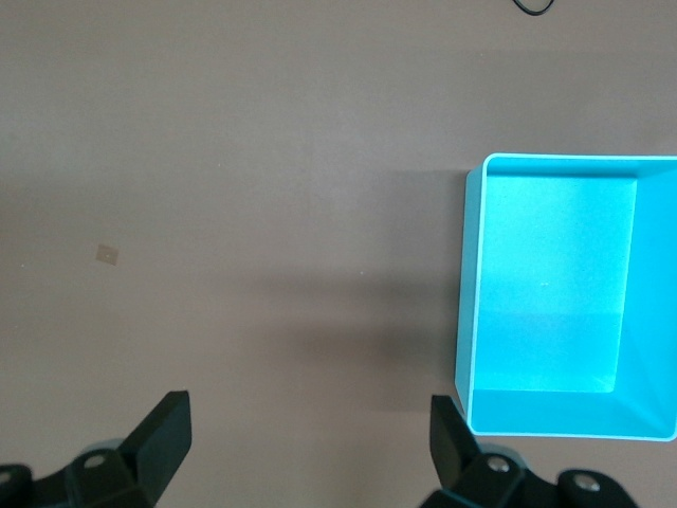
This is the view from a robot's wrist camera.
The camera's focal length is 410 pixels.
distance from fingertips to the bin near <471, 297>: 363 mm.
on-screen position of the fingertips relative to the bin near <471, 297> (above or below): Below.
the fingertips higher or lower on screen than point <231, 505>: Higher.
